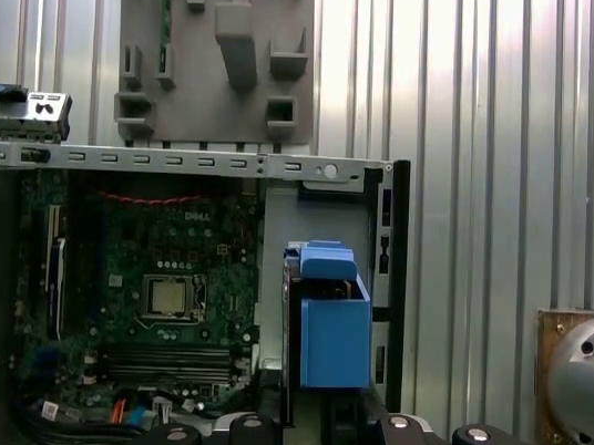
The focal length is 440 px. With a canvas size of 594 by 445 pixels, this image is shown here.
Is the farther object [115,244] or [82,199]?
[115,244]

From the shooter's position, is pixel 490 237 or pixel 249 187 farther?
pixel 490 237

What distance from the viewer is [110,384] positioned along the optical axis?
0.439 m

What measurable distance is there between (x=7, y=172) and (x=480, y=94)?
1.655ft

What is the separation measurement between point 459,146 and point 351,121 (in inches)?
4.90

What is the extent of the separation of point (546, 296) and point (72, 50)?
0.589 meters

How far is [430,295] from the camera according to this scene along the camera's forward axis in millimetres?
487

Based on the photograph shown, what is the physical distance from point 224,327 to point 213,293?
0.036 meters

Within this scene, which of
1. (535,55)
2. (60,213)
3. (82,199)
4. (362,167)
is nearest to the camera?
(362,167)

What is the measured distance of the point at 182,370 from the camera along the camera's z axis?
0.447 metres

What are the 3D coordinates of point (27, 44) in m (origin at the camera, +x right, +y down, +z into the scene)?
(-0.289, -0.191, 0.458)

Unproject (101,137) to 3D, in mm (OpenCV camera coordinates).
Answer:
(-209, -91, 463)

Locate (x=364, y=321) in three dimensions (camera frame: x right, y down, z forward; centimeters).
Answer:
(1.9, 2.8, 12.5)

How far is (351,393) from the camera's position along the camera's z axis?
13.0 cm

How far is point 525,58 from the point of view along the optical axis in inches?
19.46

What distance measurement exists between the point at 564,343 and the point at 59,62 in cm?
62.3

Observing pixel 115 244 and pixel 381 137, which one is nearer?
pixel 115 244

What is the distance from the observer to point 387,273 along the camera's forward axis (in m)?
0.312

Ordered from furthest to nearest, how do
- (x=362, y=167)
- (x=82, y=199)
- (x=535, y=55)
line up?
(x=535, y=55) > (x=82, y=199) > (x=362, y=167)

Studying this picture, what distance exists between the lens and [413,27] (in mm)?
487

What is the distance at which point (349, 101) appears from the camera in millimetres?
482

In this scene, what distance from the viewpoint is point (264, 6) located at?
463mm

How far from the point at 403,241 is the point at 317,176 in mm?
77
